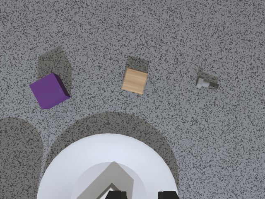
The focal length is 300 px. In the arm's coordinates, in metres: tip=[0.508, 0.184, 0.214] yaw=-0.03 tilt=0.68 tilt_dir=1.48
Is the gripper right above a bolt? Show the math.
Bolt: pixel (205, 84)
Spot straight below the gripper: (133, 141)
Gap right in the image: about 0.087 m
Gap up in the image: about 0.068 m
Image right, in the arm's axes = (cos(yaw), sin(yaw)) = (cos(-0.03), sin(-0.03)) = (1.000, -0.030)
Image up, in the arm's axes = (-sin(yaw), cos(yaw)) = (0.030, 1.000)
Move = gap right * image right + gap up * image up = 0.087 * (1.000, -0.030) + 0.068 * (0.030, 1.000) = (0.089, 0.065) m
Goal = tip + move = (0.508, 0.184) + (0.089, 0.065) = (0.597, 0.249) m
Length of the move = sqrt(0.089^2 + 0.065^2) = 0.110 m
Lined up (within 0.02 m)? 0.110 >= 0.02, so no
